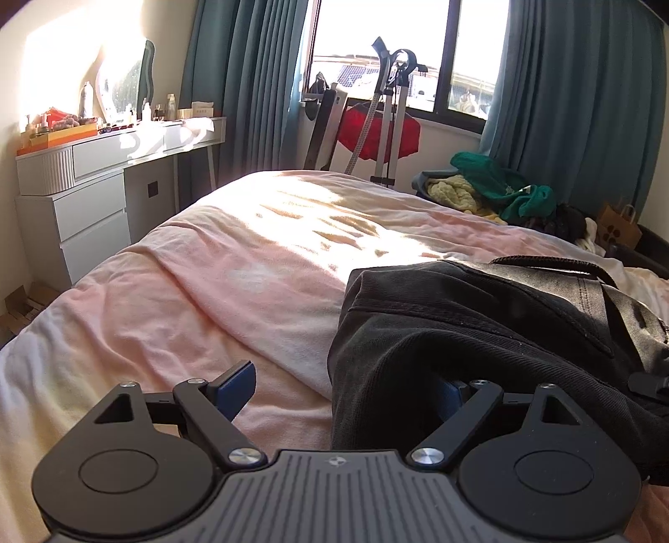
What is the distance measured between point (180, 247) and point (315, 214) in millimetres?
237

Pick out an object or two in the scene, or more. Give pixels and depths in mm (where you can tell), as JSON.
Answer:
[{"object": "brown paper bag", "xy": [619, 227]}, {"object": "pink bed", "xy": [251, 267], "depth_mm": 358}]

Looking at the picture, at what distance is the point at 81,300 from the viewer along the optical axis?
254 millimetres

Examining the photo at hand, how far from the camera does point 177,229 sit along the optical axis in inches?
16.32

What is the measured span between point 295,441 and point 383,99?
1.313 meters

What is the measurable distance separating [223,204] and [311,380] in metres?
0.407

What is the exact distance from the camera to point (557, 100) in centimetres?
112.5

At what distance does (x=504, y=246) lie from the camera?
548 mm

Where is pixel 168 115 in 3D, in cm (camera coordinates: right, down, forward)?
(-91.0, -93.4, 128.4)

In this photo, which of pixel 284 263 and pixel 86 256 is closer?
pixel 284 263

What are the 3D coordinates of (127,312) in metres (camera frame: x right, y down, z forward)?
(-0.202, 0.021, 0.246)

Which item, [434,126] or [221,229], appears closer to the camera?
[221,229]

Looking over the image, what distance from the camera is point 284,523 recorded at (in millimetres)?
42

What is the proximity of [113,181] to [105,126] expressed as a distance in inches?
14.12

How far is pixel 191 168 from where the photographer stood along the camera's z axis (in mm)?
1687

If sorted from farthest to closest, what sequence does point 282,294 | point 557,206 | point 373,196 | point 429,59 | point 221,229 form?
point 429,59, point 557,206, point 373,196, point 221,229, point 282,294

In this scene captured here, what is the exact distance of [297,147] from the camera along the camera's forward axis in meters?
1.672

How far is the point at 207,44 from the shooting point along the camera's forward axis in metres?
1.308
